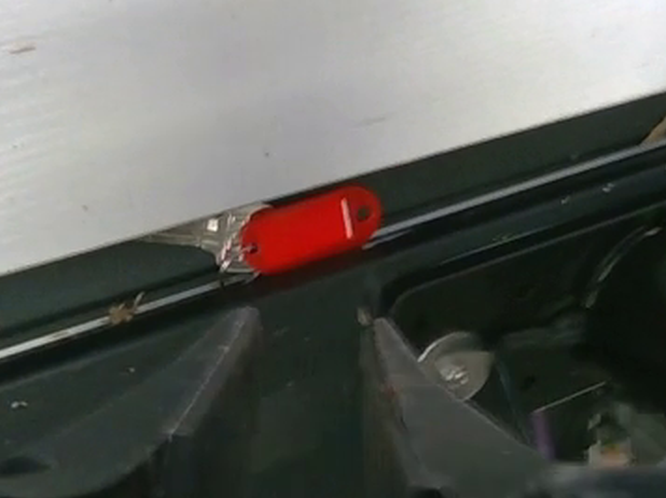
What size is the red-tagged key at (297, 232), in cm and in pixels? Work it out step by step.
Real size ≈ 4.7 cm
Edges: (242, 248), (380, 210)
Apparent size = √((380 − 242)² + (248 − 210)²) = 143 px
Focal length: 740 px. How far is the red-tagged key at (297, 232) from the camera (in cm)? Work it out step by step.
Depth = focal length × real size / apparent size = 740 × 4.7 / 143 = 24.3 cm
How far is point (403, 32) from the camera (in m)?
0.214
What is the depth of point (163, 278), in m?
0.222
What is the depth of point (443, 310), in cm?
24.6
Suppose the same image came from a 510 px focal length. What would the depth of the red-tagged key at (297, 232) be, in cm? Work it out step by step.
Depth = focal length × real size / apparent size = 510 × 4.7 / 143 = 16.8 cm
